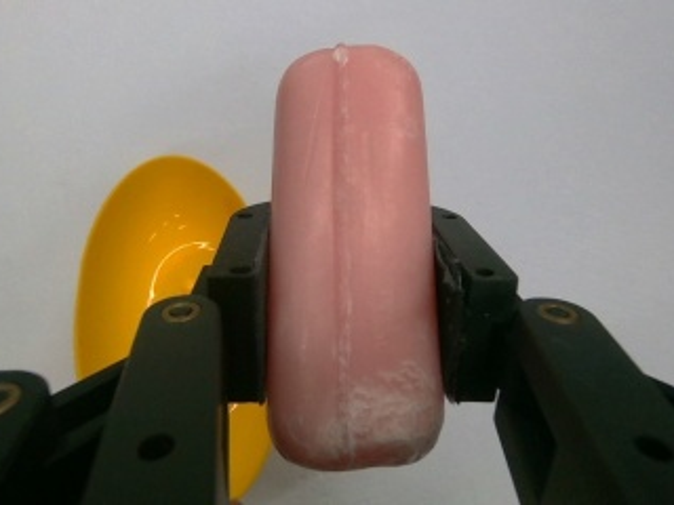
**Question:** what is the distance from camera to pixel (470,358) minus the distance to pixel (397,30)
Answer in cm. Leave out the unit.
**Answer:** -19.3

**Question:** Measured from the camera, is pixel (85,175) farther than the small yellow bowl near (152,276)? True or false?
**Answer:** True.

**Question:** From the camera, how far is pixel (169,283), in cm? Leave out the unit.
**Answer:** 19.1

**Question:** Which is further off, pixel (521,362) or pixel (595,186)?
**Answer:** pixel (595,186)

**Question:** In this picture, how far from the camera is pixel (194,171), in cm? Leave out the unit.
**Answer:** 17.9

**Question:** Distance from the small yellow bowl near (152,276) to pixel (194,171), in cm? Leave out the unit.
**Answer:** 4.8

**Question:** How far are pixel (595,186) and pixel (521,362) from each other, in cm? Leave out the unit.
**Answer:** 21.9

